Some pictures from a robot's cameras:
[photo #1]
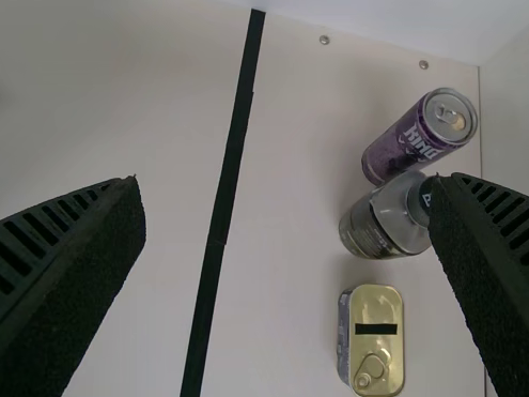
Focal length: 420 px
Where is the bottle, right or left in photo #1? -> right
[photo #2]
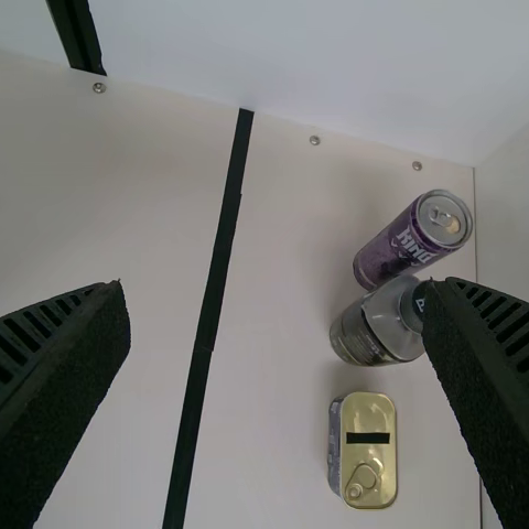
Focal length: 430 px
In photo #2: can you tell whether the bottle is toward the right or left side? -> right
